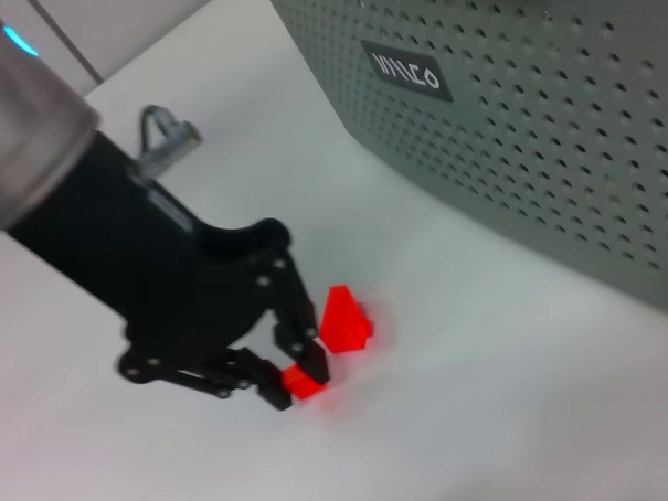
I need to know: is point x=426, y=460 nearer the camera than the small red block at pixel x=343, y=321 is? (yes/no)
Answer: yes
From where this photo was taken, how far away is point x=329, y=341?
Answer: 32.2 cm
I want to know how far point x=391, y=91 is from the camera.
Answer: 30.4 cm
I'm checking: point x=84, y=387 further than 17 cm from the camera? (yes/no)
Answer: yes
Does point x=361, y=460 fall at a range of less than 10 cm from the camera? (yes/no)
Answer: no
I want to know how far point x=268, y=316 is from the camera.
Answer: 37.1 cm
